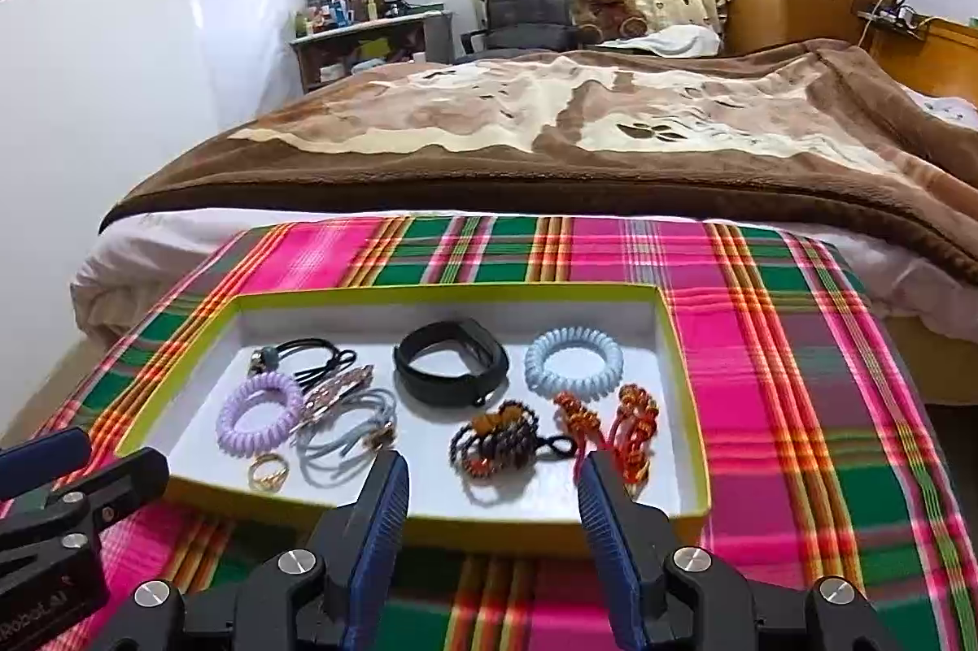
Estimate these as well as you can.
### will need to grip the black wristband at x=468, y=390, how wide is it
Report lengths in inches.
2.3 in

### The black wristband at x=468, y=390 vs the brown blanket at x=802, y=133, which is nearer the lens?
the black wristband

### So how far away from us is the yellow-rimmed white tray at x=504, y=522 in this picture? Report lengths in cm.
16.7 cm

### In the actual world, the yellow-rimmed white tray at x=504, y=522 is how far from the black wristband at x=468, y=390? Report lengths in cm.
9.0 cm

